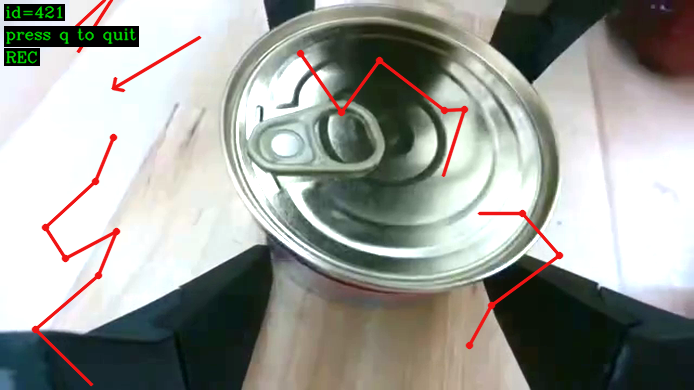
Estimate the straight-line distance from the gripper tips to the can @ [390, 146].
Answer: Looks like 3.8 cm.
